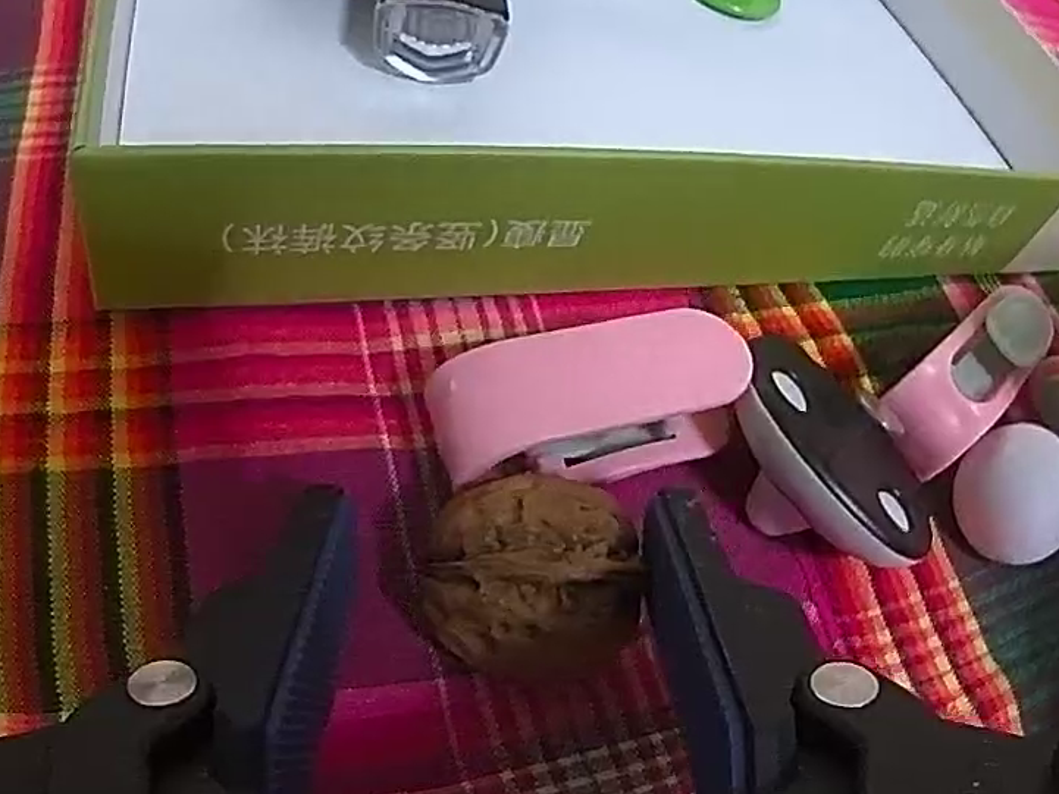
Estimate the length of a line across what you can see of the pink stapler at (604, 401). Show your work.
True size: about 4.7 cm
Opposite edges: (435, 431), (749, 376)
Size in pixels = sqrt((749 - 435)^2 + (431 - 376)^2) = 319 px
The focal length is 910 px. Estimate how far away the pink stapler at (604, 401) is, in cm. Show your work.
Distance = focal length * true size / size in pixels = 910 * 4.7 / 319 = 13.4 cm
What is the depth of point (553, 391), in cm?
12.6
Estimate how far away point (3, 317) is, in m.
0.134
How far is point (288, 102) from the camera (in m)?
0.180
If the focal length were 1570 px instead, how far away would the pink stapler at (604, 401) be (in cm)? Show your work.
Distance = focal length * true size / size in pixels = 1570 * 4.7 / 319 = 23.1 cm
